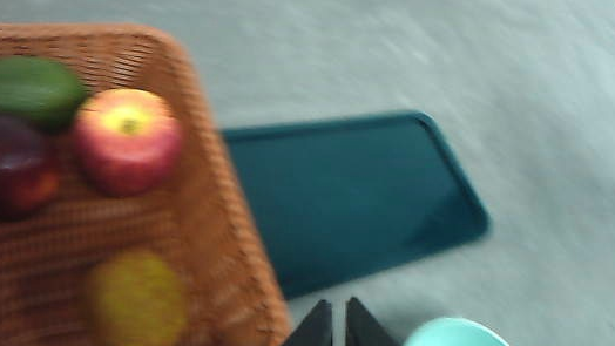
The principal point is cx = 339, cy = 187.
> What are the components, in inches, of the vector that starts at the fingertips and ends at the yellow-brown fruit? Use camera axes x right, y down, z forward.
[-4.7, 1.6, 7.7]
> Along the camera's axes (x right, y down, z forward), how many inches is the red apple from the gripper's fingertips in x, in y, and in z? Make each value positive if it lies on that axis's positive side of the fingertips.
[-5.5, -2.4, 9.0]
